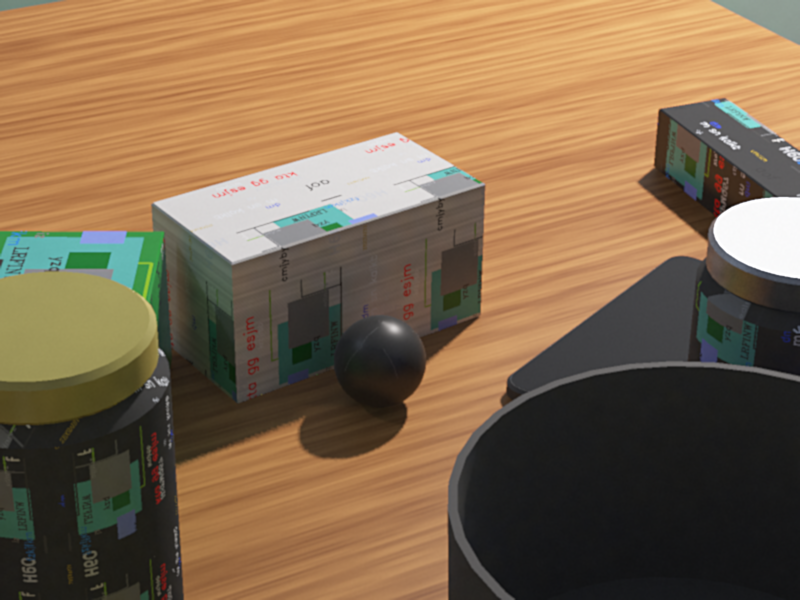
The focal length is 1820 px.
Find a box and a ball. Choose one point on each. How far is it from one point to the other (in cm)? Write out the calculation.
Box: pixel (318, 259), depth ≈ 78.0 cm
Ball: pixel (379, 361), depth ≈ 76.1 cm
Difference across the image ≈ 5.1 cm
Depth difference = 78.0 − 76.1 = 1.9 cm
Straight-line distance = √(difference across the image² + depth difference²) = √(5.1² + 1.9²) = 5.4 cm
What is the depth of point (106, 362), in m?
0.535
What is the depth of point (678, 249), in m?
0.916
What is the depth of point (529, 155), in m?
1.013
